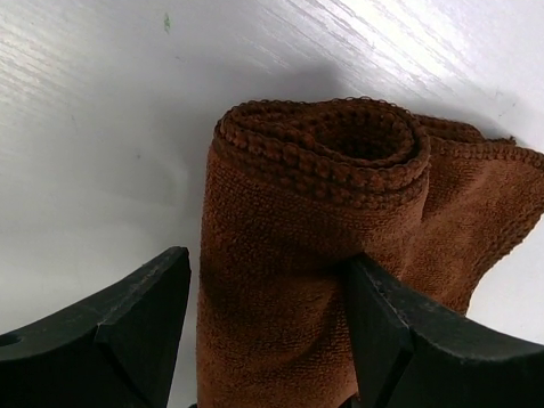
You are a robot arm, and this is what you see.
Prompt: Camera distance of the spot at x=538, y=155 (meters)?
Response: roughly 0.167 meters

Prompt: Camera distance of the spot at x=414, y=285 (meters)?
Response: roughly 0.189 meters

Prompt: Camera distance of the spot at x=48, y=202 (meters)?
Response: roughly 0.154 meters

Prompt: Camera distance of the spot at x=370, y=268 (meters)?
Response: roughly 0.120 meters

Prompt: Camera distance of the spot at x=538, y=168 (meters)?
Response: roughly 0.169 meters

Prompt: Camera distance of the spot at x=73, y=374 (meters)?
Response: roughly 0.069 meters

